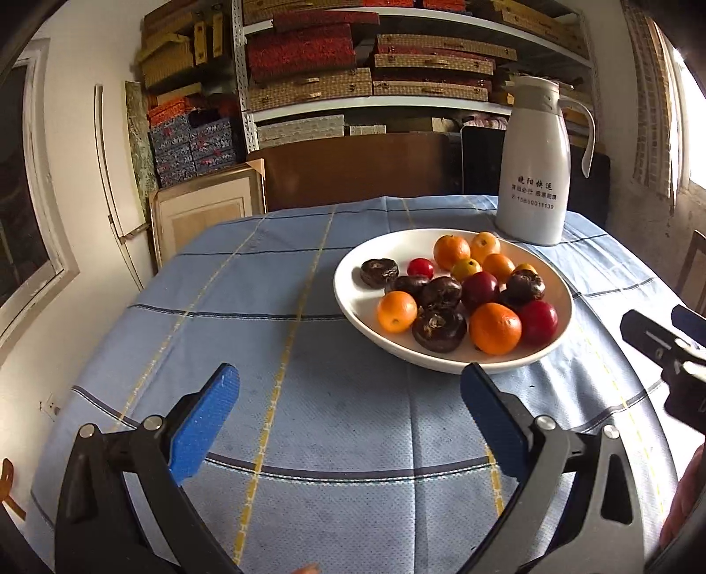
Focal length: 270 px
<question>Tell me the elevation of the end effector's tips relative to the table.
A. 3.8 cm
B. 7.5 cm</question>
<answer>B</answer>
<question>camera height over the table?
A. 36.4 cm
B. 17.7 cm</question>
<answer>B</answer>
